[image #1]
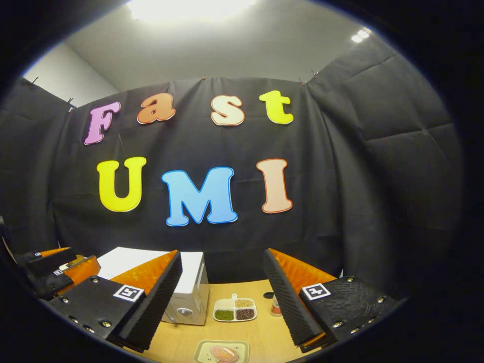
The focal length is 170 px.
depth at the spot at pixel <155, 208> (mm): 692
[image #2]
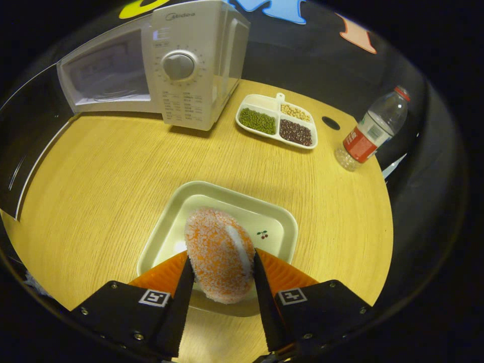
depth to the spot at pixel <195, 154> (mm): 222
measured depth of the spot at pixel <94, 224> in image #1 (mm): 583
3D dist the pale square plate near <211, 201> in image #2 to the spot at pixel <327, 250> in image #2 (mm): 184
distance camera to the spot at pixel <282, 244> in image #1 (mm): 774
